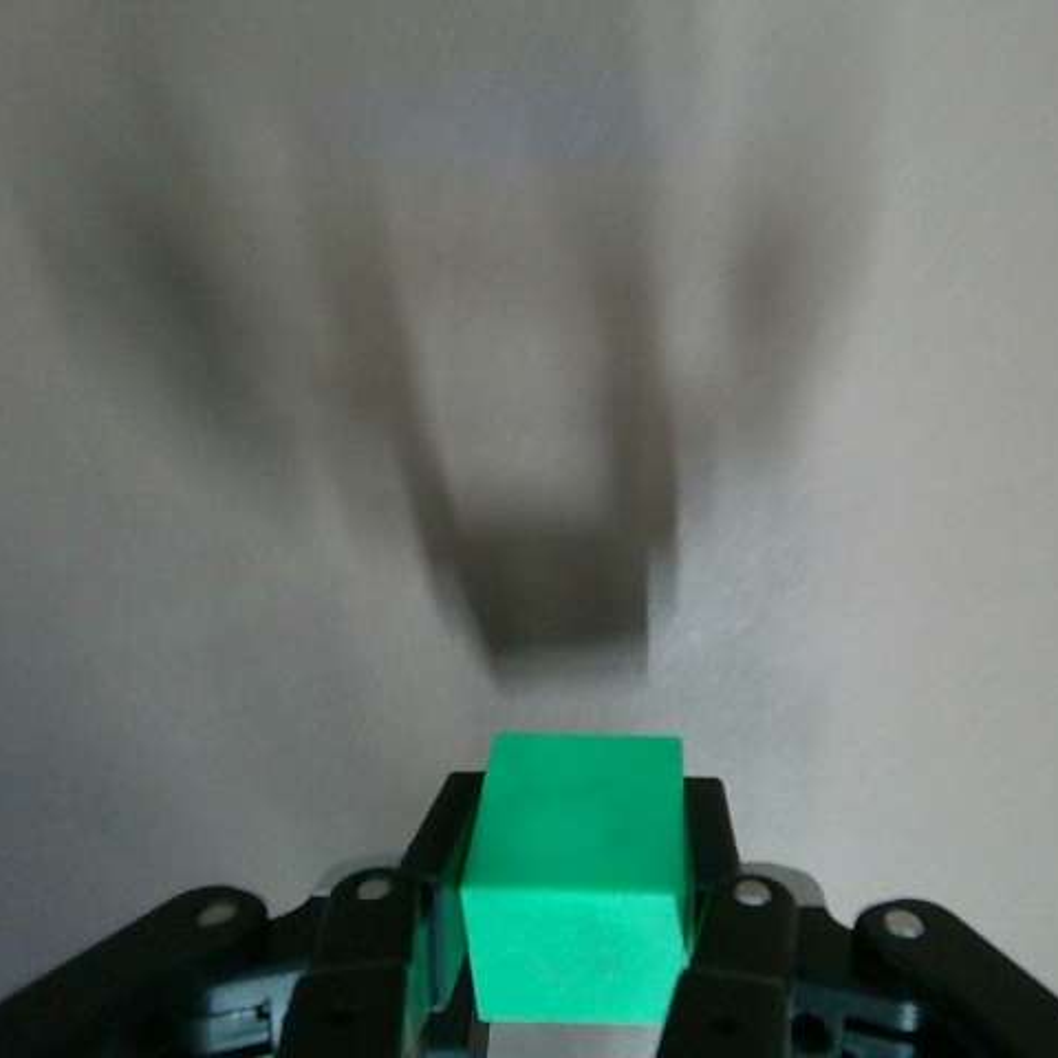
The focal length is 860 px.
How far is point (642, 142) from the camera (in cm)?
14.0
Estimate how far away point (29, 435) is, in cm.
16.4
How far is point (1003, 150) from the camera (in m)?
0.140
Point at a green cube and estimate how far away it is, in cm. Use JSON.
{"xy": [578, 878], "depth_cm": 12.9}
